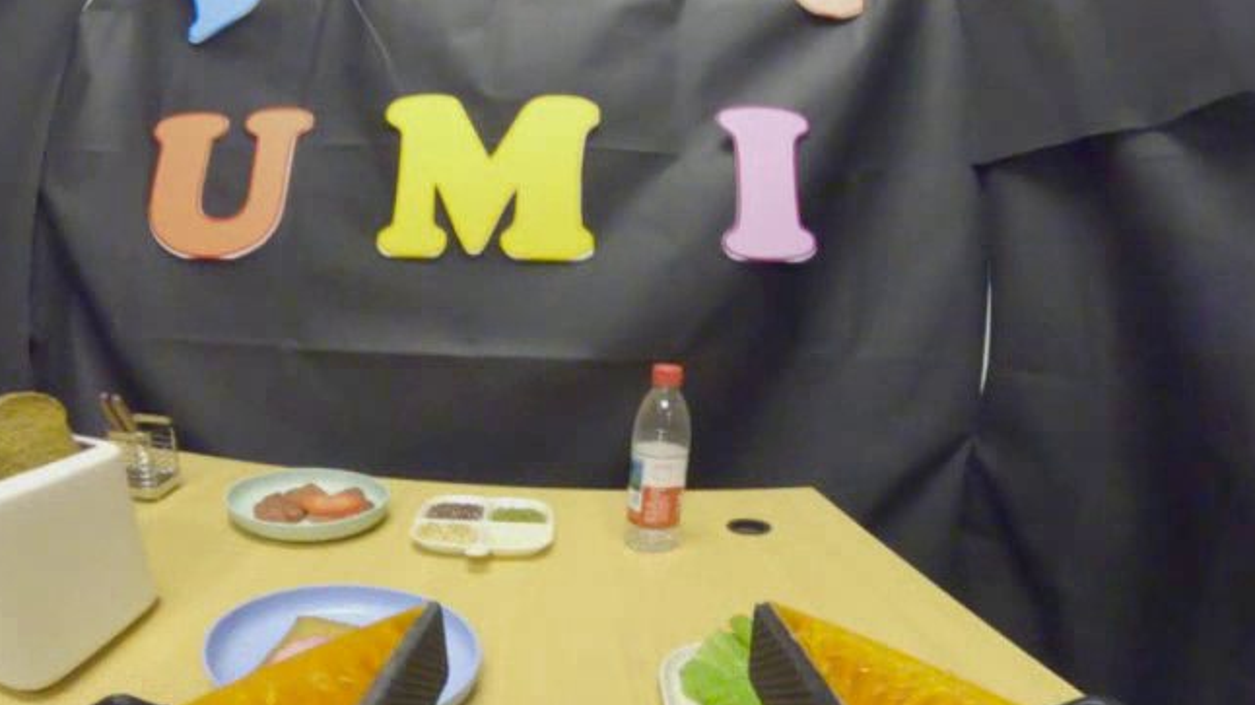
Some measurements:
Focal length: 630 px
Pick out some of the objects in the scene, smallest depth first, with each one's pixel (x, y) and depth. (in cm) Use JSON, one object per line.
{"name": "glass cup", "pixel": [150, 449], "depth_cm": 60.1}
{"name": "plastic bottle", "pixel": [661, 434], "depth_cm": 63.2}
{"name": "white divided dish", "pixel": [471, 527], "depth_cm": 65.4}
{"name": "orange letter", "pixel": [177, 218], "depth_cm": 87.9}
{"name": "yellow letter", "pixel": [537, 166], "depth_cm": 97.8}

